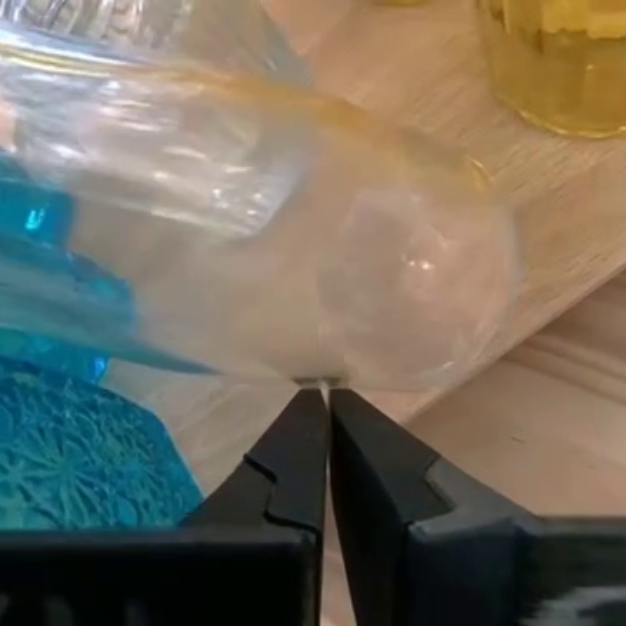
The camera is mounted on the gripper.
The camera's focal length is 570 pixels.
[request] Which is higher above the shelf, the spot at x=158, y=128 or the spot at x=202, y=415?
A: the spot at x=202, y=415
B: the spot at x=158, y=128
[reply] B
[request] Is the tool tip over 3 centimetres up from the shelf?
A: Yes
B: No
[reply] A
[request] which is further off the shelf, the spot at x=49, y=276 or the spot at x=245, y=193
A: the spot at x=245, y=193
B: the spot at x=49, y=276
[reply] B
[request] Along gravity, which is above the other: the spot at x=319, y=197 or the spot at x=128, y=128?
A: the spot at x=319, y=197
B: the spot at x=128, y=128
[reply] B
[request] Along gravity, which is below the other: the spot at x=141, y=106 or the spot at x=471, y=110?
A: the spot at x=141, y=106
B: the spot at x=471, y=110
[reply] B
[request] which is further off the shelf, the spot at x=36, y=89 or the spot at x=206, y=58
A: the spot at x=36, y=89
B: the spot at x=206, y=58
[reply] A
